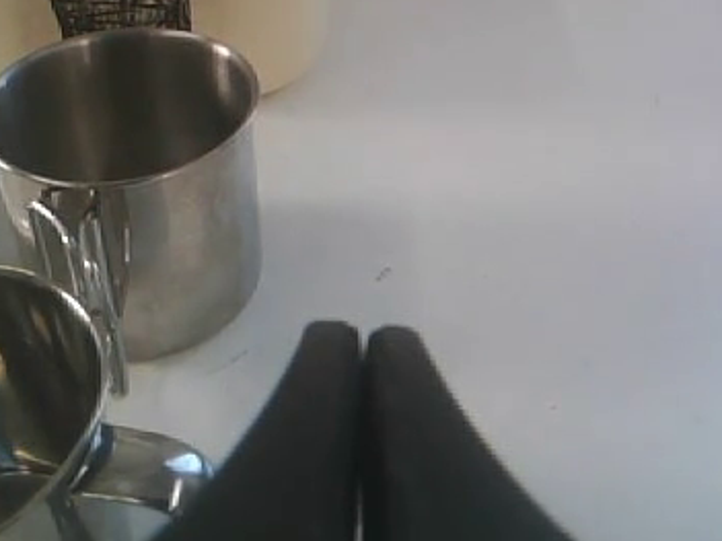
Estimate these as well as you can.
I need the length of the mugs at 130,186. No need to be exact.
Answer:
about 117 mm
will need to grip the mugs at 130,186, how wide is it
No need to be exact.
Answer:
about 79 mm
